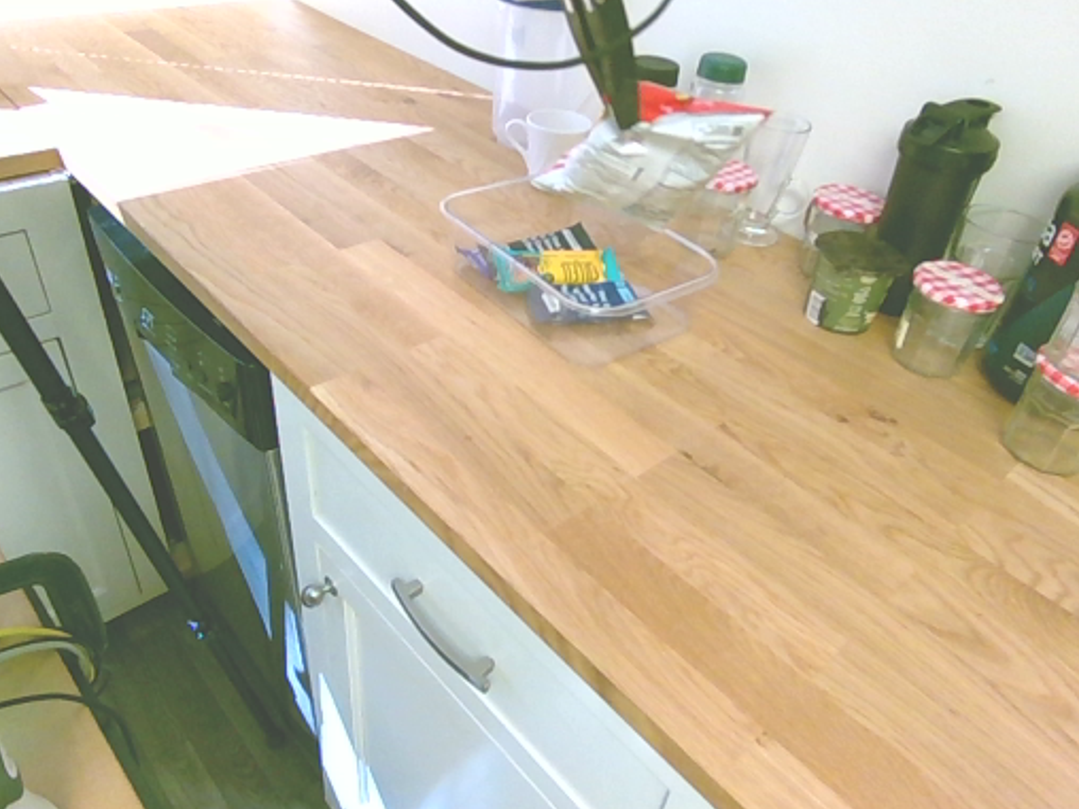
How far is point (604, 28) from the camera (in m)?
0.570
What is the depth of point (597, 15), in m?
0.563
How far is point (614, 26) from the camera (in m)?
0.573
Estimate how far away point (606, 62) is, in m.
0.584
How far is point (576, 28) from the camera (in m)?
0.594
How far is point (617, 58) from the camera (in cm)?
58.6
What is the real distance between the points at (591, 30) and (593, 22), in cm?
0.9
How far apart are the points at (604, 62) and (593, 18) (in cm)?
3.1
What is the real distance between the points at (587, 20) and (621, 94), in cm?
5.7
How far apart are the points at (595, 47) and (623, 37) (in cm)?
2.0
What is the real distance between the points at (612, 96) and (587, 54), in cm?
3.6
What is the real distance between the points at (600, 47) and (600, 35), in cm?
1.0
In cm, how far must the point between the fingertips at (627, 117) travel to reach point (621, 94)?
2.4
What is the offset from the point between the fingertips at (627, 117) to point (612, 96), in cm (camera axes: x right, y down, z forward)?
-1.3, -0.8, -2.3
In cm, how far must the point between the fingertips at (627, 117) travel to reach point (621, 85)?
2.9
